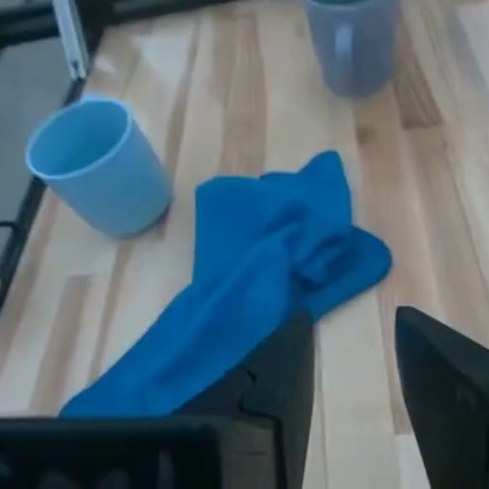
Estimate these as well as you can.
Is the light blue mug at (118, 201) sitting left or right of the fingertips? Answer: left
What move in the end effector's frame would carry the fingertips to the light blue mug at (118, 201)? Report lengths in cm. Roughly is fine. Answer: left 17 cm, down 4 cm, forward 25 cm
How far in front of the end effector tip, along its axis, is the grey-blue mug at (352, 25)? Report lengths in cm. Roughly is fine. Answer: 32 cm
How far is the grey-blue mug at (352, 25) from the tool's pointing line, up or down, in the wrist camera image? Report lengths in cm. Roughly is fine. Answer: up 10 cm
